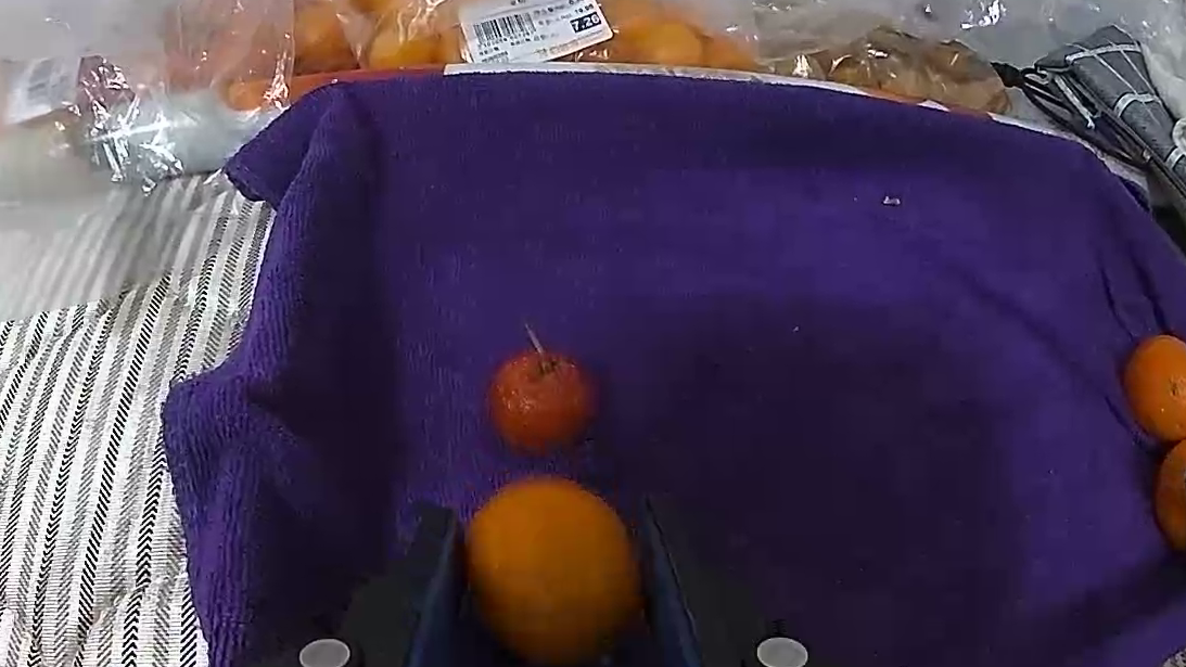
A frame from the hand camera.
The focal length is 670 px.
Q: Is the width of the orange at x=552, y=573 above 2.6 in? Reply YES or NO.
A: NO
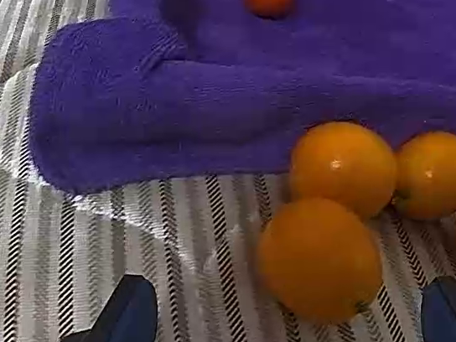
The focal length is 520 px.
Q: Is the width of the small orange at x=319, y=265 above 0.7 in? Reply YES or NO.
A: YES
